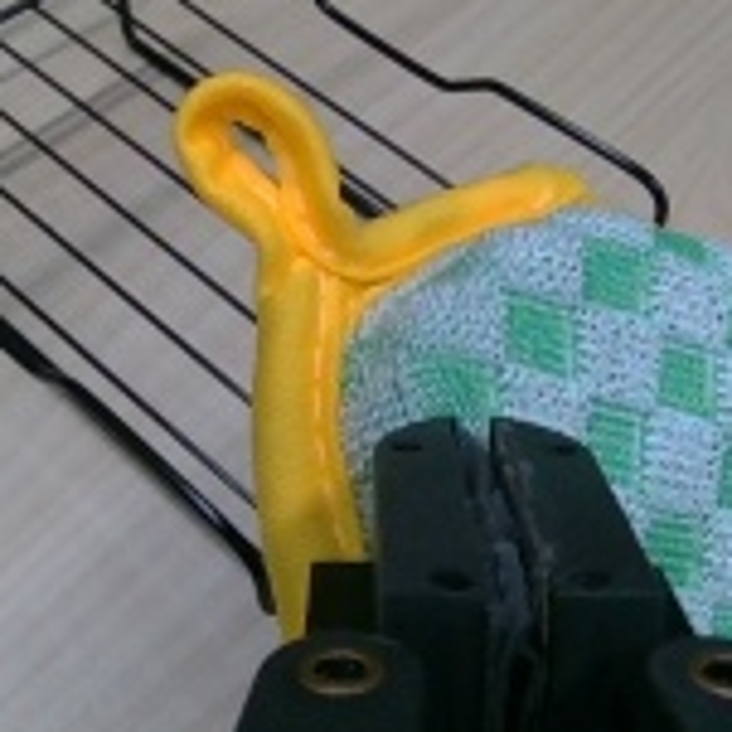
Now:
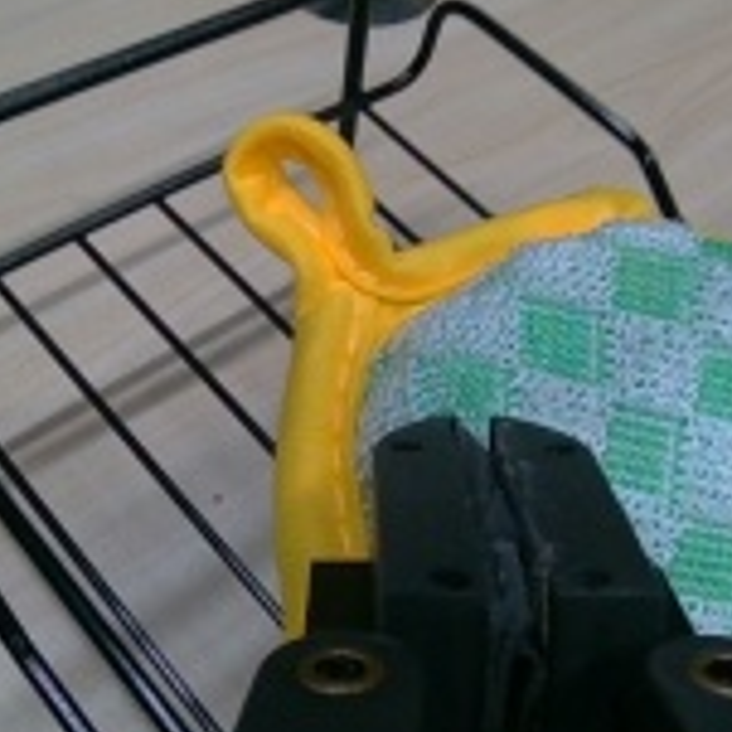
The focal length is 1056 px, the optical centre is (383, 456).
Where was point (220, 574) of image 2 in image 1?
[59, 268]
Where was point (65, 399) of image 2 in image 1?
out of view
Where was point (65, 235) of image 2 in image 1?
out of view
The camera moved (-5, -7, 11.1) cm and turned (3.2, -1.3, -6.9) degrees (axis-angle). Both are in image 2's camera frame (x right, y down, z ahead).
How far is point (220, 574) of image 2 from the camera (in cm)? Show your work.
Match in image 1: (59, 268)
Lens distortion: small
Without the rotation = (59, 268) rotated by (-3.2, 1.3, 6.9) degrees = (109, 294)
Shift in y = 294 − 574 = -280 px
Pixels from centre = 294 − 456 = -162 px
Depth = (focal length × move down − pixels from centre × move ahead) / shift = (1056 × (-7) − (-162) × 11.1) / (-280) = (-7392 − (-1798.2)) / (-280) = -5593.8 / (-280) = 20.0 cm
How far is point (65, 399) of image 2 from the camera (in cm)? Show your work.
Match in image 1: out of view, so can't triangulate
Depth by eye ≈ 21.6 cm
